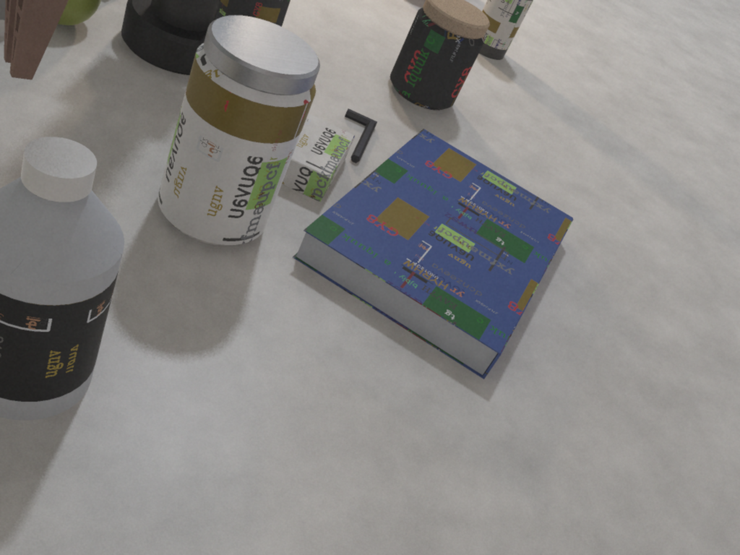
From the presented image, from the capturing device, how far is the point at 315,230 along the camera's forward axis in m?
0.584

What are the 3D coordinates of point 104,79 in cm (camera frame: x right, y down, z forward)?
(-22.1, -16.5, 67.8)

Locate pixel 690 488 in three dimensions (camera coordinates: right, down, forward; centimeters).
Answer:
(22.4, 14.7, 57.0)

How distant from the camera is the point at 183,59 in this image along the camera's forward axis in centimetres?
71.8

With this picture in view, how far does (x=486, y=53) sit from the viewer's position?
1049 millimetres

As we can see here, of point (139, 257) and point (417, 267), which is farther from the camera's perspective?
point (417, 267)

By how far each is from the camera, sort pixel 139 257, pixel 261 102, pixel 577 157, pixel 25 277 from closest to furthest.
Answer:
pixel 25 277 < pixel 261 102 < pixel 139 257 < pixel 577 157

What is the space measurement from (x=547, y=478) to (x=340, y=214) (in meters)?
0.240

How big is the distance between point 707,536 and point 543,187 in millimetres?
398

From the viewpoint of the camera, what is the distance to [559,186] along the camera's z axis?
2.789 feet

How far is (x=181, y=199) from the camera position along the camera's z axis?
0.549 m

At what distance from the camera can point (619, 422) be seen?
59.5cm

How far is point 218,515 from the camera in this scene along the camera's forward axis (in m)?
0.416

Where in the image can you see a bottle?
(53,279)

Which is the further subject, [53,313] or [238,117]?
[238,117]

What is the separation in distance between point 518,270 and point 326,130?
20.4 cm

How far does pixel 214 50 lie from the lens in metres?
0.493

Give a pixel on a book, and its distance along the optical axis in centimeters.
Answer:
(439,248), 62.7 centimeters

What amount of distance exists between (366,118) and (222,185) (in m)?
0.283
